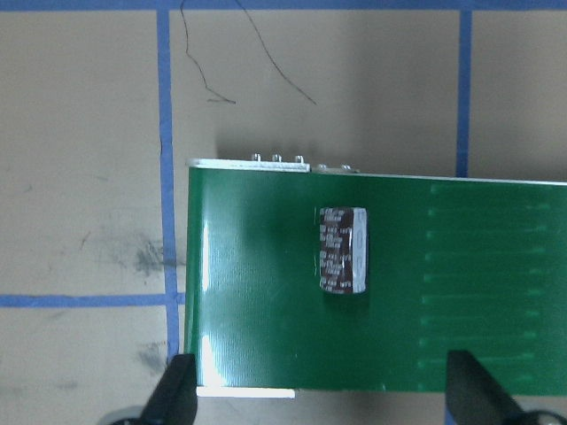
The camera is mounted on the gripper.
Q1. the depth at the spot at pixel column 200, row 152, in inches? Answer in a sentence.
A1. That's 13.3 in.

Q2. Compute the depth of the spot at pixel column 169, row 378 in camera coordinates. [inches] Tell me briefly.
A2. Somewhere near 5.0 in.

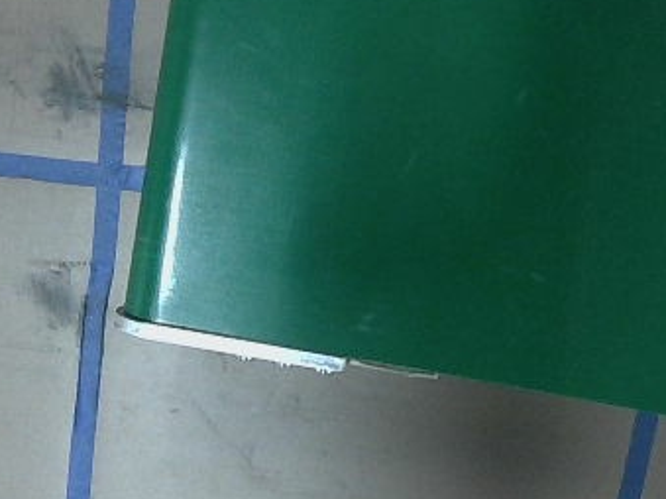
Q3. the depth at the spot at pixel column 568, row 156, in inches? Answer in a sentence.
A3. That's 12.0 in.

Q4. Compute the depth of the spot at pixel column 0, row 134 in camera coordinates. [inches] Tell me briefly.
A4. Somewhere near 14.7 in.

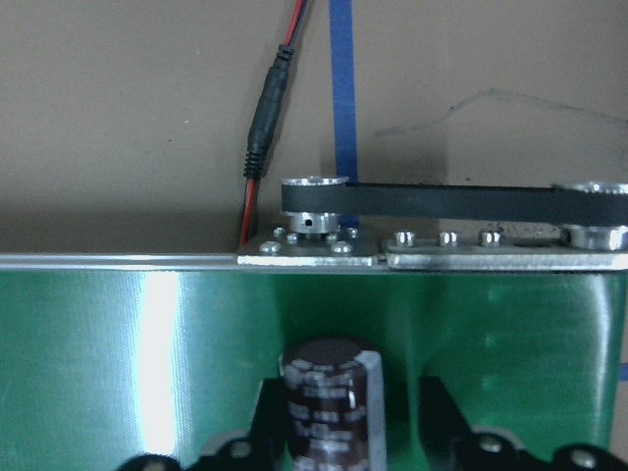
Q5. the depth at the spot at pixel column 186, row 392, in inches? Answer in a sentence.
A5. That's 6.3 in.

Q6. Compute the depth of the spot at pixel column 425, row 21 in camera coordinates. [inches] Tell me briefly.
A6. Somewhere near 7.9 in.

